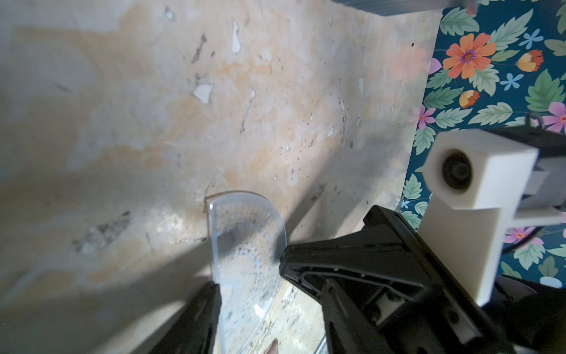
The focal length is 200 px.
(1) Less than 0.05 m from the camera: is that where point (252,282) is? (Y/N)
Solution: N
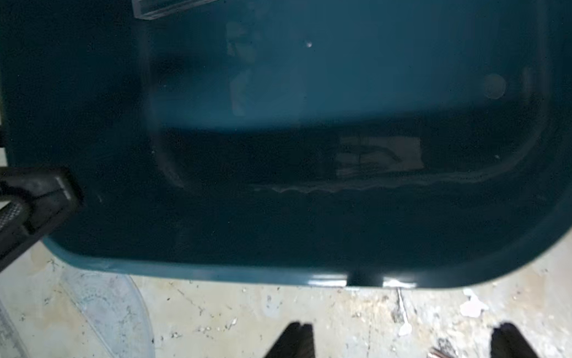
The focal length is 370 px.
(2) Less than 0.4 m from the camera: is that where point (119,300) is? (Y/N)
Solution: Y
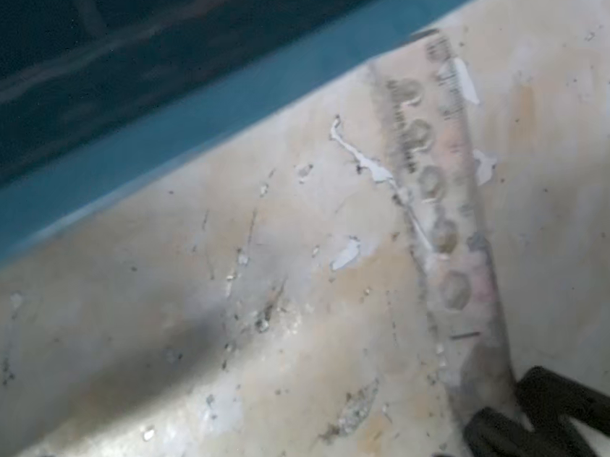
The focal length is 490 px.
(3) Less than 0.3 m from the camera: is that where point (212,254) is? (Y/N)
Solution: Y
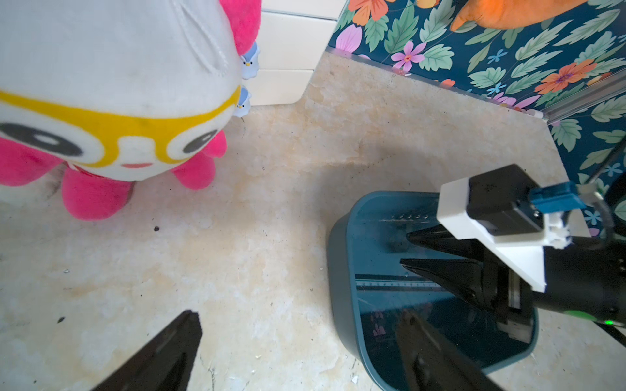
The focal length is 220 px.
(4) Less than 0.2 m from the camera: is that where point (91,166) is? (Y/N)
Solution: Y
